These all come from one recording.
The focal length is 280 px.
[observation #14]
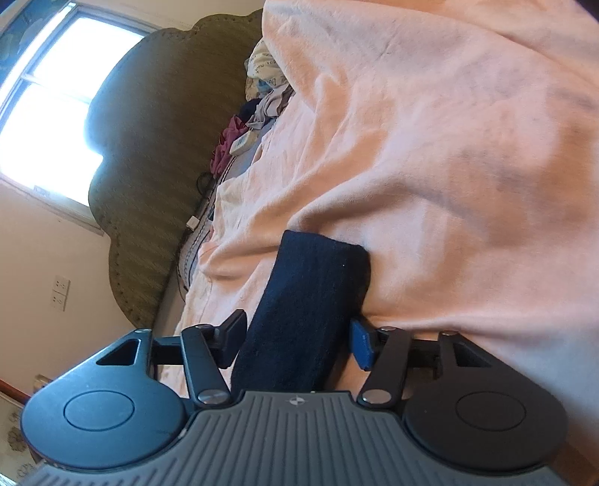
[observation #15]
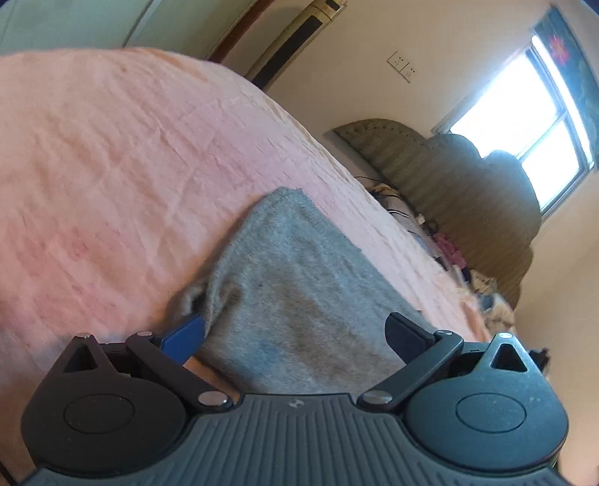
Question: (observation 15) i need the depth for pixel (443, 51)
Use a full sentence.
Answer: Seen from the camera, pixel (443, 51) lies at a depth of 105.9 cm.

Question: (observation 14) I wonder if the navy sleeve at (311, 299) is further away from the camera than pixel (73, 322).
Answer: No.

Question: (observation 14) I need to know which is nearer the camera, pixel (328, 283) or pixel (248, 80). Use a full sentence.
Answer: In the depth comparison of pixel (328, 283) and pixel (248, 80), the closer one is pixel (328, 283).

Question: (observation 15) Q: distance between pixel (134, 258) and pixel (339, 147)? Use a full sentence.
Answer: Between pixel (134, 258) and pixel (339, 147), the distance is 141.1 cm.

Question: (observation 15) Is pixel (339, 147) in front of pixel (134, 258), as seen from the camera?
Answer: No.

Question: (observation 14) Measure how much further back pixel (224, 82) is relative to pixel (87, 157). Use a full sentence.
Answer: The front-to-back separation from pixel (87, 157) back to pixel (224, 82) is 20.0 cm.

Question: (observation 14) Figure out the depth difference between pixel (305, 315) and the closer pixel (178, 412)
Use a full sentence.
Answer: The camera's distance to pixel (305, 315) is greater than its distance to pixel (178, 412) by 8.7 cm.

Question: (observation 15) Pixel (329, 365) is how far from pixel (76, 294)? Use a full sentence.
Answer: The distance separating pixel (76, 294) and pixel (329, 365) is roughly 18.2 cm.

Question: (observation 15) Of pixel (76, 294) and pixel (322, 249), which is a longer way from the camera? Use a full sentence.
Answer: Between pixel (76, 294) and pixel (322, 249), the greater distance from the camera belongs to pixel (322, 249).

